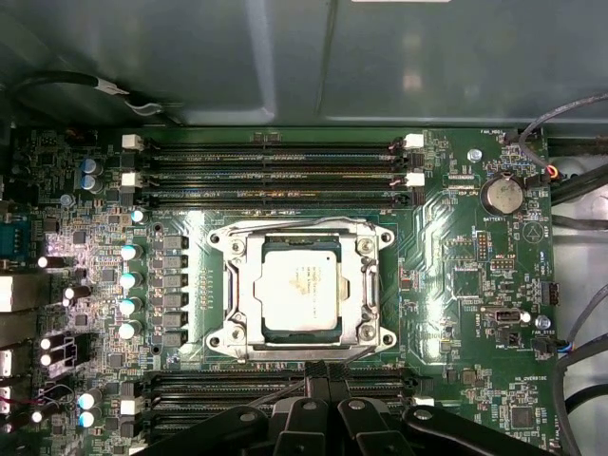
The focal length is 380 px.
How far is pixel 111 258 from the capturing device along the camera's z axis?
205 mm

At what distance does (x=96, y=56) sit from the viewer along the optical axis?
0.147 metres

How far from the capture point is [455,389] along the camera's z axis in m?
0.205

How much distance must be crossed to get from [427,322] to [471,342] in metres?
0.027

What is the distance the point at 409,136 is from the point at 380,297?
0.088m

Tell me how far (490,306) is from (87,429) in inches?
9.04

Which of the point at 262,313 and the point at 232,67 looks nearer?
the point at 232,67

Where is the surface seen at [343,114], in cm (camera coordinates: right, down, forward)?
(2.1, -6.3, 20.0)

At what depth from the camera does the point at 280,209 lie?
208mm

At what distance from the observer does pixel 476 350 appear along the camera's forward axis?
0.207 metres

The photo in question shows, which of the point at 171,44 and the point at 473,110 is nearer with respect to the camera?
the point at 171,44

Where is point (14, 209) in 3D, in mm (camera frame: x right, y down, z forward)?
(-158, -13, 203)

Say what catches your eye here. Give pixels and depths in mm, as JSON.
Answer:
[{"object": "thin metal lever", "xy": [276, 391], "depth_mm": 196}, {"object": "green motherboard", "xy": [456, 286], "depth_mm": 209}, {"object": "cpu cover", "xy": [249, 286], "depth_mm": 199}]

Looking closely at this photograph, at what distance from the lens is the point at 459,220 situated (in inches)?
8.30

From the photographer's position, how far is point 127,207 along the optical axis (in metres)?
0.193

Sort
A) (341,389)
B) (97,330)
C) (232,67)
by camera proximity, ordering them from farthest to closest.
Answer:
1. (97,330)
2. (232,67)
3. (341,389)

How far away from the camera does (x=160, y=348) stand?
0.203 meters

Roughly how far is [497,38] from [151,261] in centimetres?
18.9
